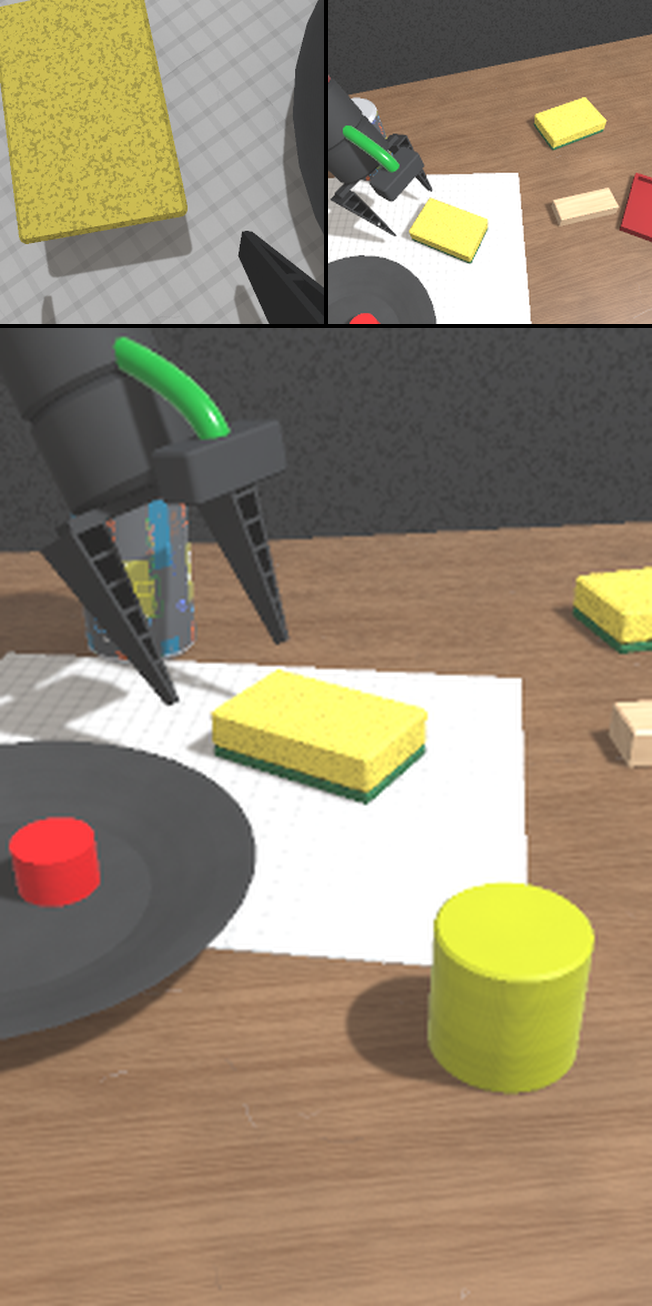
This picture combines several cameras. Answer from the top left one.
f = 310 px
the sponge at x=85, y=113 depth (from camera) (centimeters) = 11
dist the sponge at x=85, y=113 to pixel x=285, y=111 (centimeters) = 9
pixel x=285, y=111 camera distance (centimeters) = 14
